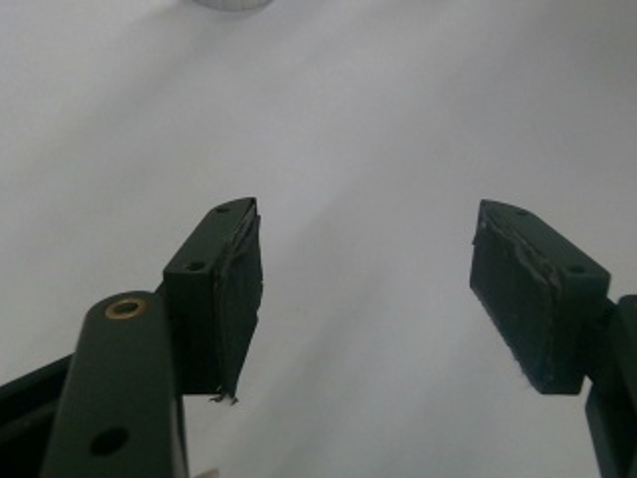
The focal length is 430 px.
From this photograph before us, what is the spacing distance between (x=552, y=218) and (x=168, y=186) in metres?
0.180

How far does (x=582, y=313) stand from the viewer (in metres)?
0.075

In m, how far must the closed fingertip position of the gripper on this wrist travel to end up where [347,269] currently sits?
0.081

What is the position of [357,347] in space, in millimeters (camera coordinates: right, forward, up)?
(16, 174, -44)

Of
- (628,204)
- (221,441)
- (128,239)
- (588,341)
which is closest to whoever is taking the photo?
(588,341)

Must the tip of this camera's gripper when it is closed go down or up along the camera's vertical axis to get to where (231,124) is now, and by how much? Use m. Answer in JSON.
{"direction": "up", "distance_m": 0.051}

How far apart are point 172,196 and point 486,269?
0.142 metres

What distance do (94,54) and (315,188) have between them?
0.133 metres

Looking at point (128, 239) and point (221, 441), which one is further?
point (128, 239)

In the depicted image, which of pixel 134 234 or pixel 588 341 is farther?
pixel 134 234

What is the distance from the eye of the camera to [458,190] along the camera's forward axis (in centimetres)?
20.4

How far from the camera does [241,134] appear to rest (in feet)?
0.685

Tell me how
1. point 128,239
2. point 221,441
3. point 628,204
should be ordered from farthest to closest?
point 628,204, point 128,239, point 221,441

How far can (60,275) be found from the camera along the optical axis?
17.8 cm

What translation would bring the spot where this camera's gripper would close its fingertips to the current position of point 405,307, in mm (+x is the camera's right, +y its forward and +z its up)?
(26, 73, -34)

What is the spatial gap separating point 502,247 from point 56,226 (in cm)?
17.7

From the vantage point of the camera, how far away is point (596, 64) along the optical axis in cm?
24.2

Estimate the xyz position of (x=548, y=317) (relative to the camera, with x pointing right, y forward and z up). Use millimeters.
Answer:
(43, 78, -15)

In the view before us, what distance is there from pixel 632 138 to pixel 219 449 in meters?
0.251

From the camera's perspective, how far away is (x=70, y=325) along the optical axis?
0.171 m

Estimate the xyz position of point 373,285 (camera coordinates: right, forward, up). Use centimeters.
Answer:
(2.4, 18.4, -2.0)

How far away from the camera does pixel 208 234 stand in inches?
3.52

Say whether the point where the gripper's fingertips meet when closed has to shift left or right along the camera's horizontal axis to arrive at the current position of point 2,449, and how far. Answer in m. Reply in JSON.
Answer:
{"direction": "left", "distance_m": 0.055}

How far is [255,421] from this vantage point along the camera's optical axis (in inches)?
6.36

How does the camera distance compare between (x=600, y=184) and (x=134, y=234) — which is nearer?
(x=134, y=234)

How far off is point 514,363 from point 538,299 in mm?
108

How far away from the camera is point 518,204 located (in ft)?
0.667
